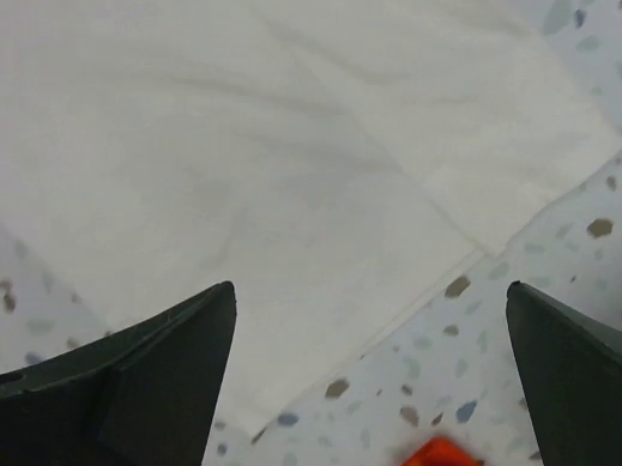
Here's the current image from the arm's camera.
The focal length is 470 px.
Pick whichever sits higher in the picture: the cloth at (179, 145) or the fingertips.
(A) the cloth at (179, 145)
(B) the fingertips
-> (A)
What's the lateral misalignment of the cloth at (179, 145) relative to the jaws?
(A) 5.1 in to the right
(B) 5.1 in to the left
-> (B)
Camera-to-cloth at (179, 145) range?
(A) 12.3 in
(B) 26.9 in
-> (A)
